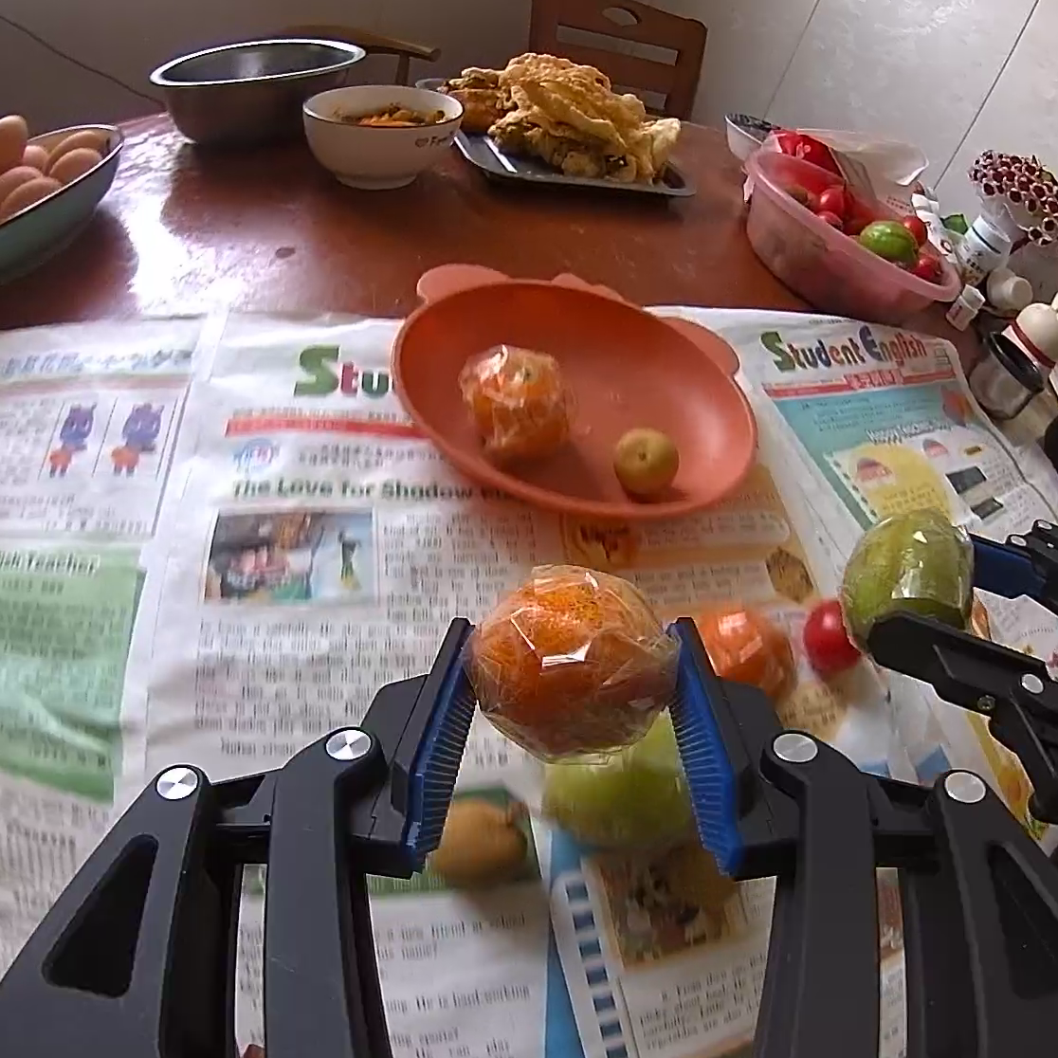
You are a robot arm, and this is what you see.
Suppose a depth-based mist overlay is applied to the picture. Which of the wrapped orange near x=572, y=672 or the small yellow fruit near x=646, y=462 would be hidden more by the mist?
The small yellow fruit.

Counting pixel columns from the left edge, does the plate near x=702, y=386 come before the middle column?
No.

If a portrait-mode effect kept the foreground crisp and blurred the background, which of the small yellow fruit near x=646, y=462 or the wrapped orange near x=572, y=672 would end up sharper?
The wrapped orange.

